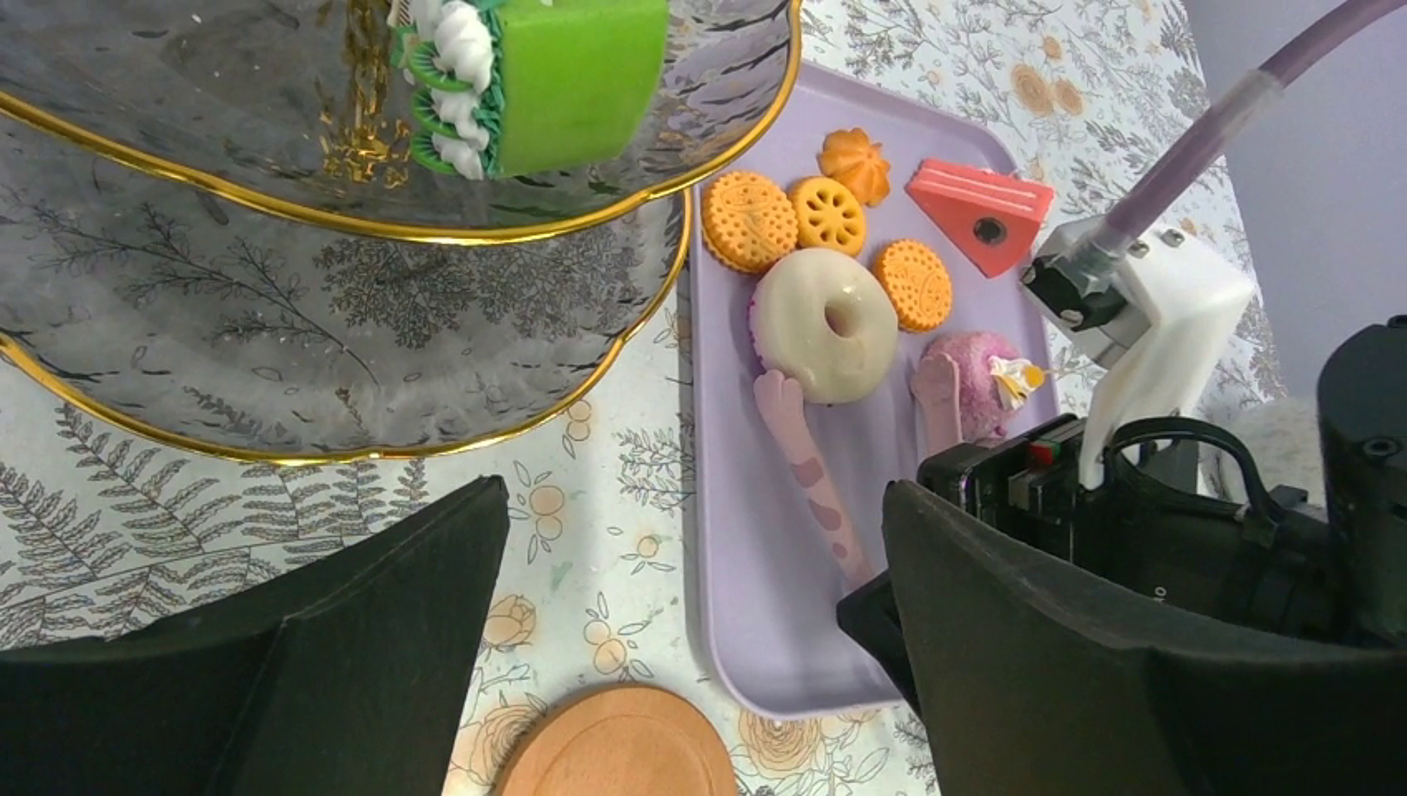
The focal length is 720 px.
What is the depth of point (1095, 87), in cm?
51.9
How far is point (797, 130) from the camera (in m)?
0.361
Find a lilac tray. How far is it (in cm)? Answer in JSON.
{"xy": [793, 670], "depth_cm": 28.8}
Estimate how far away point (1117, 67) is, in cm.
54.1
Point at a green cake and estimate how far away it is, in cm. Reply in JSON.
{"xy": [535, 70], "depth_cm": 12.1}
